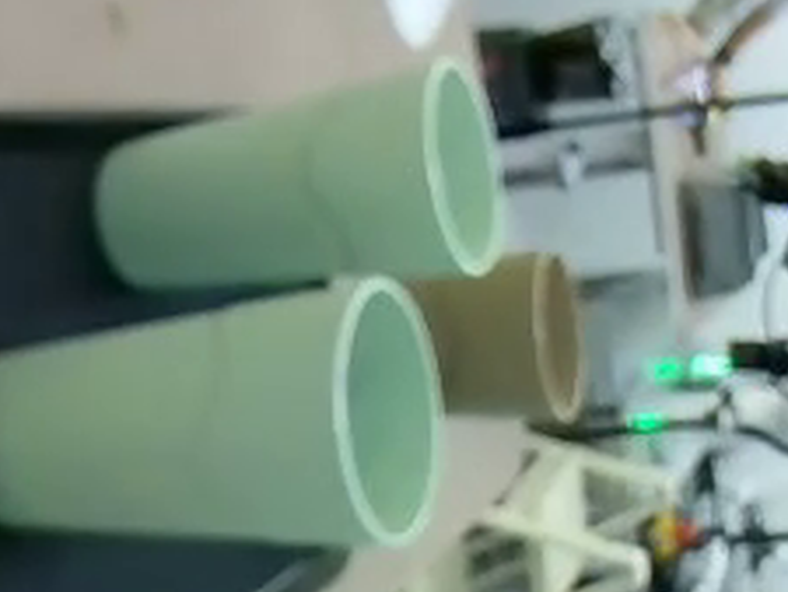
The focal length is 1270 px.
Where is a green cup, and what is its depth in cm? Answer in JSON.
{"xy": [376, 176], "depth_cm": 47.0}
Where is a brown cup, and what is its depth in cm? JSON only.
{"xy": [509, 324], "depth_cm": 59.3}
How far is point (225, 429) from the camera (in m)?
0.398
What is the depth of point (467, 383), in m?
0.615
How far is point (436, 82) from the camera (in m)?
0.472
